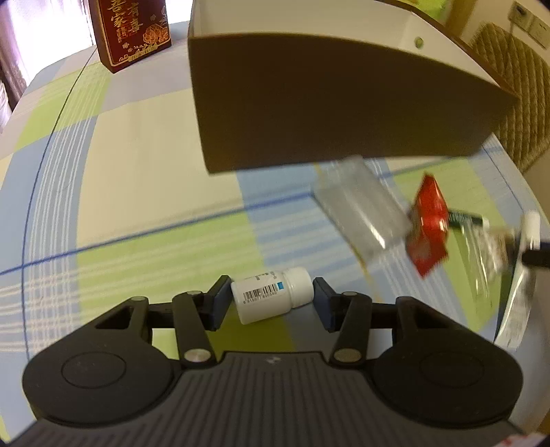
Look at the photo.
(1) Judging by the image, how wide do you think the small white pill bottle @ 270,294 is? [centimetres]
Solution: 2.6cm.
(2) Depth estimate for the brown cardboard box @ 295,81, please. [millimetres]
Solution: 133mm.
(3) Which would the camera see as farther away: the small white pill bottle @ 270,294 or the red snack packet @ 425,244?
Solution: The red snack packet.
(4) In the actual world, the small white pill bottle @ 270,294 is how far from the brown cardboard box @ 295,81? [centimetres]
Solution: 12.2cm.
